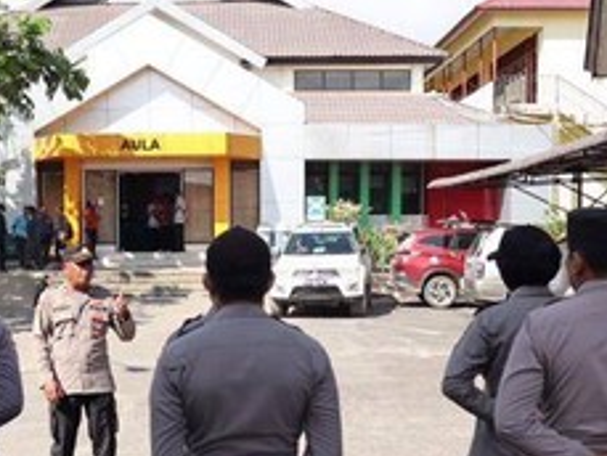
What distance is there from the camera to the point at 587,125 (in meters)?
32.4

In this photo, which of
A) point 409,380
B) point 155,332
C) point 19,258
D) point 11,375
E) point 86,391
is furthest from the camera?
point 19,258

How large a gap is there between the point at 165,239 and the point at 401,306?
999 cm

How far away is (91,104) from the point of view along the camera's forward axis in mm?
29501

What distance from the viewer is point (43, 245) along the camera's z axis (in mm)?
28959

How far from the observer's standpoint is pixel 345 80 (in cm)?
3673

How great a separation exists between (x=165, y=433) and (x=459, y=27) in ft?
133

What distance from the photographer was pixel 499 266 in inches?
190

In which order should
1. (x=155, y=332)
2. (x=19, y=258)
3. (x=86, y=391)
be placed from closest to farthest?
1. (x=86, y=391)
2. (x=155, y=332)
3. (x=19, y=258)

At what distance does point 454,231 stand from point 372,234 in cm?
499

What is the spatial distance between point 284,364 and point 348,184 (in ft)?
102

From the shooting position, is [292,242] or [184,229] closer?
[292,242]

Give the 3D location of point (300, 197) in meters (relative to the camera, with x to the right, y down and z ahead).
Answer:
(-0.11, -0.78, 32.22)

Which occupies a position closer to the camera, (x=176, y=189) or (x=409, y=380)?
(x=409, y=380)

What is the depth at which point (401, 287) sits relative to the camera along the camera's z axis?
24.6m

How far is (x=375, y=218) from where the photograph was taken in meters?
34.7

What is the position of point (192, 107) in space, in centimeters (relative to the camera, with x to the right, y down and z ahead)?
(-279, -297, 3027)

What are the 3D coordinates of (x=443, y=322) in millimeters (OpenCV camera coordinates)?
(2411, 1653, 21325)

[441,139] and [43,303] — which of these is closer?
[43,303]

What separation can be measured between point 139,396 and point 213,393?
9.71 meters

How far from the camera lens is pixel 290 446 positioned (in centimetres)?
361

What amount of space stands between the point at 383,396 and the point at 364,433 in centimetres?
216

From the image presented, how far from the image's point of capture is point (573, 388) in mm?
3845
